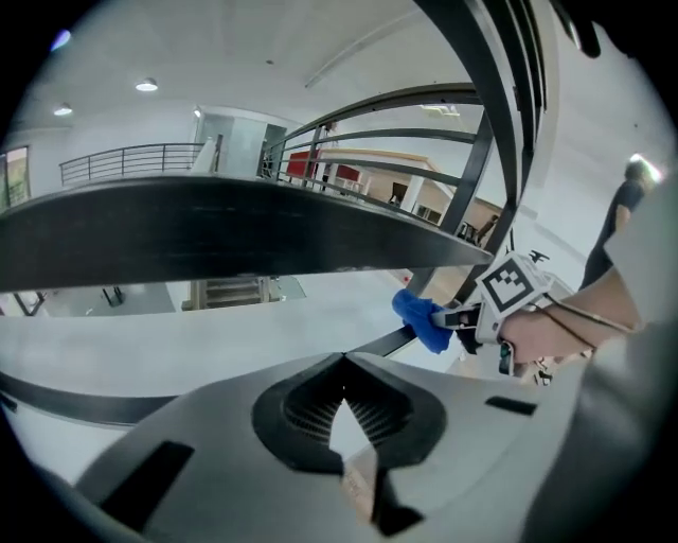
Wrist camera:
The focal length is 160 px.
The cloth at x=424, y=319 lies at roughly 29.0cm from the camera.
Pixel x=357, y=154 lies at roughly 108.7cm from the camera.
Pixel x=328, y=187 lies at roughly 106.4cm from the camera.
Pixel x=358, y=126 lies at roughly 479.1cm from the camera.
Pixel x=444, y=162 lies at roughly 337.3cm from the camera.
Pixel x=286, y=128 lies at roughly 524.6cm from the camera.
